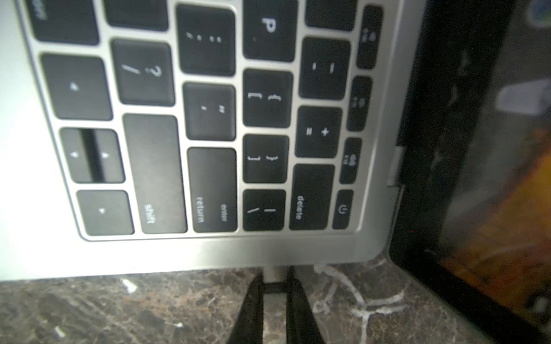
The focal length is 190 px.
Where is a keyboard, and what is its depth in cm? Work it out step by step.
Location: (213, 105)
Edge pixels: (48, 120), (380, 120)
Apparent span = 380 - 48 = 332 px
Physical span ~ 10.4 cm
Depth = focal length * physical span / apparent span = 190 * 10.4 / 332 = 6.0 cm
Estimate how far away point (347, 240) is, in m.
0.079
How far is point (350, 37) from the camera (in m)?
0.060
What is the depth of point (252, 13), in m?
0.055
